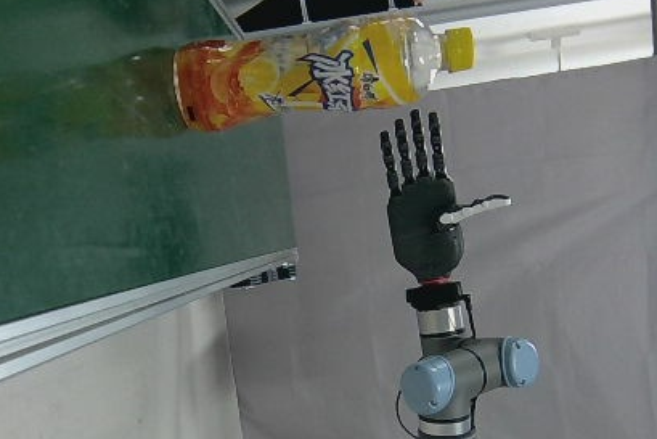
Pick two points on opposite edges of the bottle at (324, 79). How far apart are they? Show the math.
Actual span ~ 6.0 cm
Edge pixels: (318, 27), (329, 110)
Apparent span = sqrt((329 - 318)**2 + (110 - 27)**2) = 84 px
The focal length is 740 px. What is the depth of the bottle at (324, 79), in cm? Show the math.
Distance = focal length * actual span / apparent span = 740 * 6.0 / 84 = 52.9 cm
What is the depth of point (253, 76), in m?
0.55
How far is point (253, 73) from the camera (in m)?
0.55
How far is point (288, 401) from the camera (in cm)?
156.6
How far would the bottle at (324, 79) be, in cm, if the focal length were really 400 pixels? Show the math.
Distance = focal length * actual span / apparent span = 400 * 6.0 / 84 = 28.6 cm
